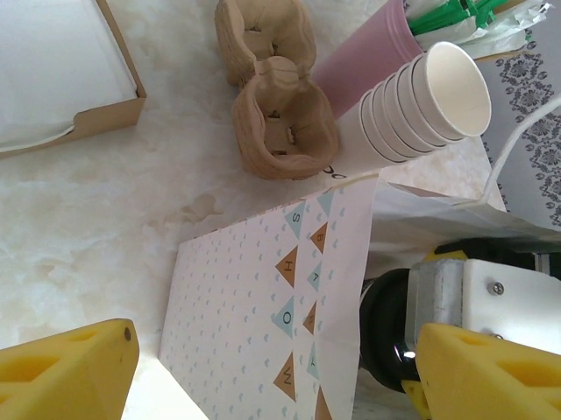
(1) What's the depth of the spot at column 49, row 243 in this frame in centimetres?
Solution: 29.3 centimetres
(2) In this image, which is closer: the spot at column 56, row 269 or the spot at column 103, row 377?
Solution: the spot at column 103, row 377
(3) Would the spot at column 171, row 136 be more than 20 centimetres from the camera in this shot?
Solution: yep
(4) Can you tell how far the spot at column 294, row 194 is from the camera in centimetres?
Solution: 42.7 centimetres
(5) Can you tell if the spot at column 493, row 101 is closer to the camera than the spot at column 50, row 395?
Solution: nope
